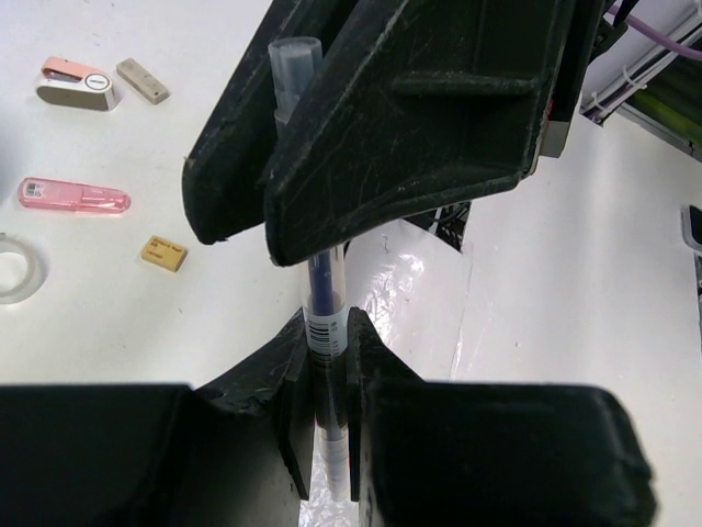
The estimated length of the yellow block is 1.4 inches.
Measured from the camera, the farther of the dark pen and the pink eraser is the pink eraser.
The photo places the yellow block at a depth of 15.3 inches.
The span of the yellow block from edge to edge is 0.9 inches.
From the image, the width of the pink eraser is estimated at 1.0 inches.
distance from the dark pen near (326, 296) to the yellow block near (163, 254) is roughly 13.3 inches
